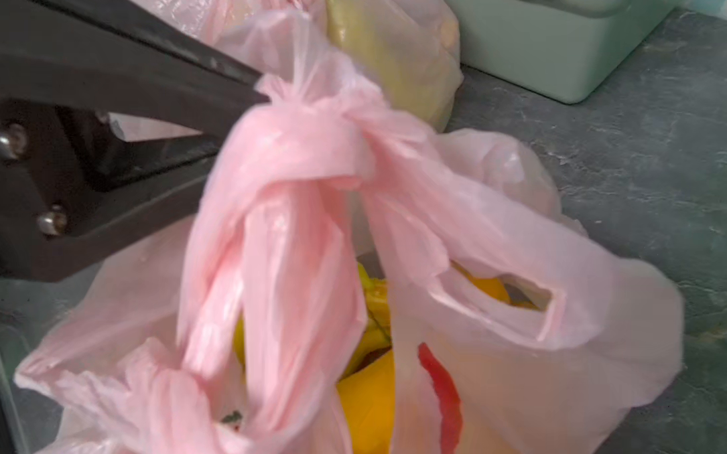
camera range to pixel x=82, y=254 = 11 cm
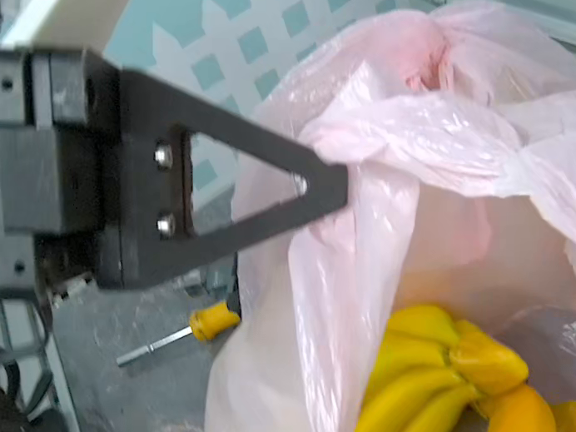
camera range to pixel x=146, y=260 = 19 cm
